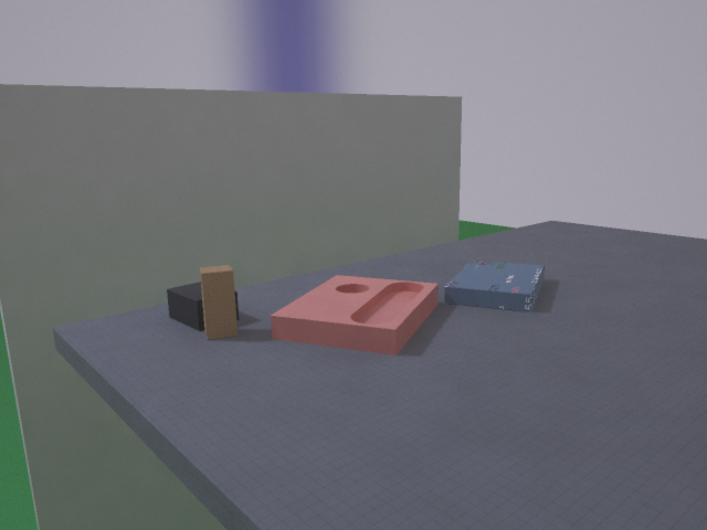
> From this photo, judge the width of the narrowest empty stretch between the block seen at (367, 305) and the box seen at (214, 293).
4.0 centimetres
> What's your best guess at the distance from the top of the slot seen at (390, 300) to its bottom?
1.2 centimetres
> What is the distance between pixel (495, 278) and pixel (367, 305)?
20.0 centimetres
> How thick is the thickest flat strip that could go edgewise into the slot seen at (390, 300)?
4.6 centimetres
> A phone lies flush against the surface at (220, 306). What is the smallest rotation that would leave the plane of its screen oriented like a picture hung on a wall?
0°
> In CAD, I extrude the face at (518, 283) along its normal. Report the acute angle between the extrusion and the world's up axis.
0°
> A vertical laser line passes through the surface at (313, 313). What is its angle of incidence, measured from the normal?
0°
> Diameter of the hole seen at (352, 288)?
4.2 centimetres
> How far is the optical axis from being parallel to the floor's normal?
76°
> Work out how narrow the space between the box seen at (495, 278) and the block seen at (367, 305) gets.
0.8 centimetres
